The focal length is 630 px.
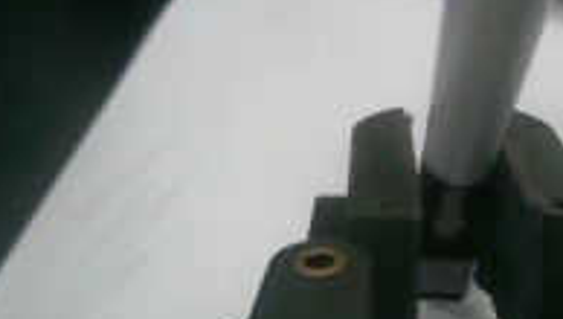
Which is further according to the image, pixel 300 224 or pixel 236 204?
pixel 236 204

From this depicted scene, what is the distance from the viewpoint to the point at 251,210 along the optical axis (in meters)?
0.165

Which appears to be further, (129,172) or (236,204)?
(129,172)

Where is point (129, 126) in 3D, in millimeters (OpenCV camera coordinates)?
(-49, -11, 220)

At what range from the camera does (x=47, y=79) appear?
0.570 m

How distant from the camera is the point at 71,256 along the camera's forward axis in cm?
21.1

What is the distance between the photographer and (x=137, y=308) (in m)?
0.179

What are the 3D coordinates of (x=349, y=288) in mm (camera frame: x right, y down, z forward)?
(7, 14, 67)

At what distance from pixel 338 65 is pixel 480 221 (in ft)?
0.272

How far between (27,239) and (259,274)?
0.378ft

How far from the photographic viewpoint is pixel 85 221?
0.214m

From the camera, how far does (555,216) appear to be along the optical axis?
0.070 m

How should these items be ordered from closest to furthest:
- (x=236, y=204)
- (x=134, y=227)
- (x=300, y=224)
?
1. (x=300, y=224)
2. (x=236, y=204)
3. (x=134, y=227)

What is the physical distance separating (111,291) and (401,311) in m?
0.129

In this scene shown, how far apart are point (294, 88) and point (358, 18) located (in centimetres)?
2.5

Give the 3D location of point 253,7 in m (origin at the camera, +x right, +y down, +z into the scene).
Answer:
(-0.008, -0.048, 0.200)

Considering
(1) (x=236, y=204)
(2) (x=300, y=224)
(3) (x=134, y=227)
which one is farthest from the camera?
(3) (x=134, y=227)

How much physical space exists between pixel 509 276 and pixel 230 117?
115 millimetres

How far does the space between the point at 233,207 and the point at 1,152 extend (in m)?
0.428

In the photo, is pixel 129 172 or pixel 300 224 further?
pixel 129 172

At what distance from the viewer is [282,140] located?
0.166 meters

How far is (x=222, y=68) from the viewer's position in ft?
0.648

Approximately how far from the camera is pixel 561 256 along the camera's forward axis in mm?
71
